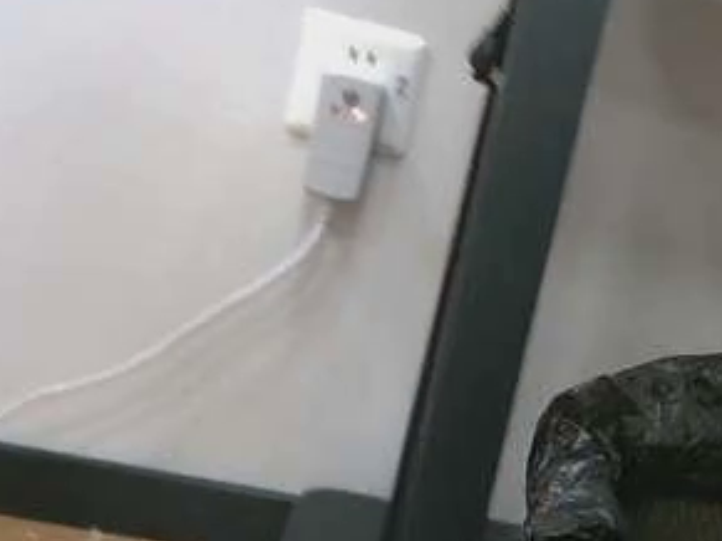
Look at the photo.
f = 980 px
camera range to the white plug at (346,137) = 69.0 centimetres
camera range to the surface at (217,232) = 75.6 centimetres
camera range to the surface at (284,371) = 78.2 centimetres
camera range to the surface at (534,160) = 45.4 centimetres
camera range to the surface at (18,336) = 78.6 centimetres
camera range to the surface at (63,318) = 78.0 centimetres
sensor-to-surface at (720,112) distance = 70.9 centimetres
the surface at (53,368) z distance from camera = 79.2 centimetres
